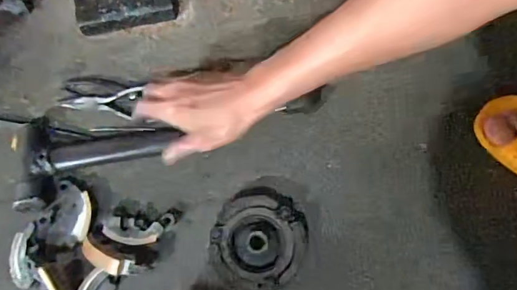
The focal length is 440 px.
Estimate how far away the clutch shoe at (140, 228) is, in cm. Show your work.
Edge pixels: (100, 224), (179, 219)
Real size parallel to the image plane ≈ 8.6 cm
Apparent size = sqrt((179 - 100)^2 + (224 - 219)^2) = 79 px
Depth = focal length * real size / apparent size = 440 * 8.6 / 79 = 47.9 cm
